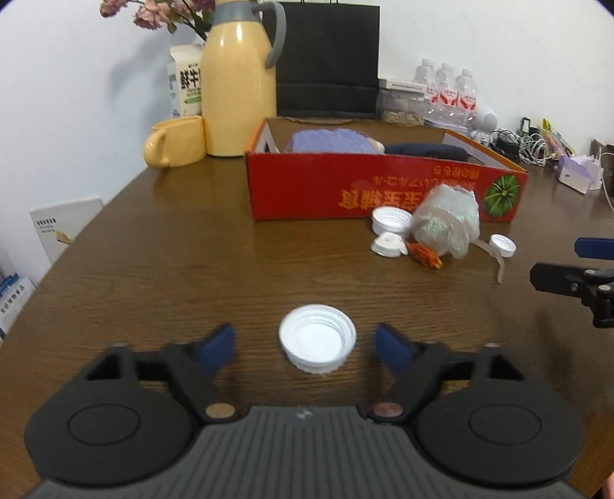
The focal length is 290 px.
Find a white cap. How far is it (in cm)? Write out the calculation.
Location: (317, 338)
Endpoints: (283, 317), (347, 357)
Apparent size = √((347 − 283)² + (357 − 317)²) = 75 px
Actual size ≈ 4.3 cm
Distance from the camera = focal length × actual size / apparent size = 290 × 4.3 / 75 = 16.6 cm
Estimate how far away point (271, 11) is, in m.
0.434
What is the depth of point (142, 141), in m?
0.663
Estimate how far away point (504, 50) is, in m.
0.528
